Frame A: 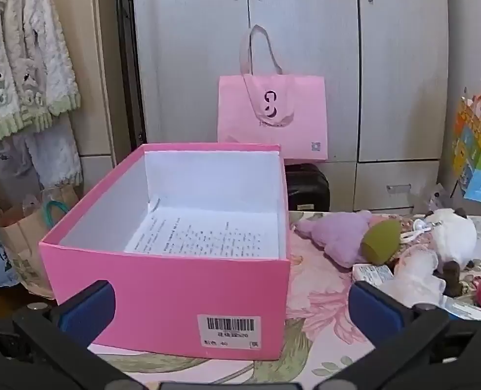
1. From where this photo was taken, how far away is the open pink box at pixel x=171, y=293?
26.5 cm.
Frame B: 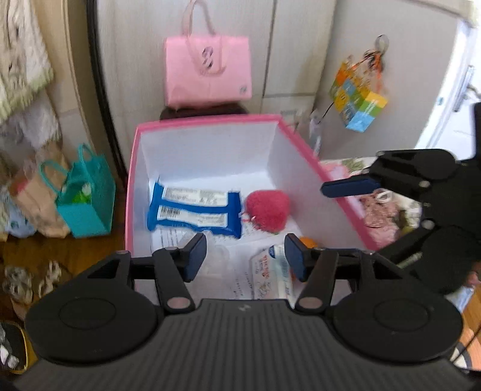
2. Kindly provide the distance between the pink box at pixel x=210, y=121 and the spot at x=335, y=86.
83.8 cm.
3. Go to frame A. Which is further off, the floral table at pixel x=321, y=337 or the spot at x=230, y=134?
The spot at x=230, y=134.
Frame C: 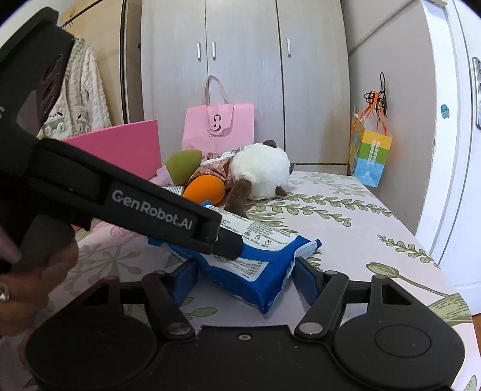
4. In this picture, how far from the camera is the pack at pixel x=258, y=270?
13.1 cm.
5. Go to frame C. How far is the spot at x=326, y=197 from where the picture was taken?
29.0 cm.
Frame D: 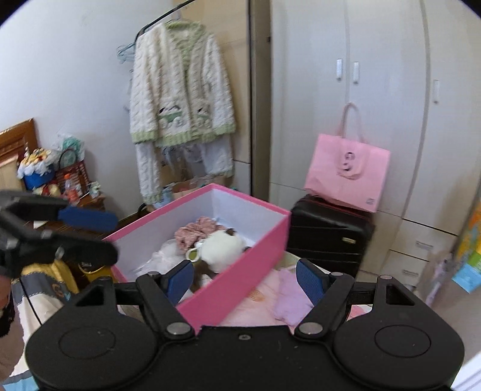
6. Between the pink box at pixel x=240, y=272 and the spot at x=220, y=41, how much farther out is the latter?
69.0 cm.
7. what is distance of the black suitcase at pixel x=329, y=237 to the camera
85.2 cm.
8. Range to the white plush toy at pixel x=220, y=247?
37.1 cm.
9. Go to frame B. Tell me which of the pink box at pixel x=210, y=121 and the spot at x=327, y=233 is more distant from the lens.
The pink box at pixel x=210, y=121.
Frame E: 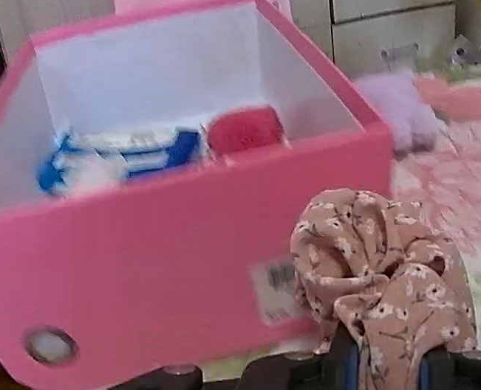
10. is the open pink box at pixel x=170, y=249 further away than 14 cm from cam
Yes.
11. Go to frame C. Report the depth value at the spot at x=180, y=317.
6.2 cm.
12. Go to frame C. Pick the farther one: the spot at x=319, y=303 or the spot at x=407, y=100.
The spot at x=407, y=100.
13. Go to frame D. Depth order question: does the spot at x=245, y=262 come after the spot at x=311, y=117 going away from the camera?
No.
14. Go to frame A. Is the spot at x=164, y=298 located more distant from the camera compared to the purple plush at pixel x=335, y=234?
No.
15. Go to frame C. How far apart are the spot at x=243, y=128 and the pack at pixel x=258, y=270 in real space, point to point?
85.9 cm.
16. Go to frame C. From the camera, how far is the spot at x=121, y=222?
6.4 cm.
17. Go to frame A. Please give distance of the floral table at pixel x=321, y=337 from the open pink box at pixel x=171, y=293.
15.2 cm.
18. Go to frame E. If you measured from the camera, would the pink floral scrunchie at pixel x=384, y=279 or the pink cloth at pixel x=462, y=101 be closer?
The pink floral scrunchie.
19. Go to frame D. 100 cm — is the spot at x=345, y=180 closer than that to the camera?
Yes.
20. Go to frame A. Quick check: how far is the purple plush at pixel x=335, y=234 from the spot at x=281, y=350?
18.7 cm.
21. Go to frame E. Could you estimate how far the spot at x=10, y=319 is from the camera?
23.1 cm.
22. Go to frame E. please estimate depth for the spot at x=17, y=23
99.3 cm.
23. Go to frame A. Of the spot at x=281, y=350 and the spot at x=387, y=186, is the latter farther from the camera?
Yes.
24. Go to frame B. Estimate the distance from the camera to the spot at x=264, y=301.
6.2 cm.
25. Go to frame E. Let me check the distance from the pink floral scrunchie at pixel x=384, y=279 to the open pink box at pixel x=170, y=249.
11.0 cm.
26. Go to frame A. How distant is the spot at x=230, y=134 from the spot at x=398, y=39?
64.3 cm.
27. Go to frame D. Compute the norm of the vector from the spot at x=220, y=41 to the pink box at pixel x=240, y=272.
128.5 cm.
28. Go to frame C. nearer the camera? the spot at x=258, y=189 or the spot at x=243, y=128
The spot at x=258, y=189.
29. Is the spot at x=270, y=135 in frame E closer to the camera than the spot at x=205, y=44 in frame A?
Yes.
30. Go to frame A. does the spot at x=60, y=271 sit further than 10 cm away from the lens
Yes.
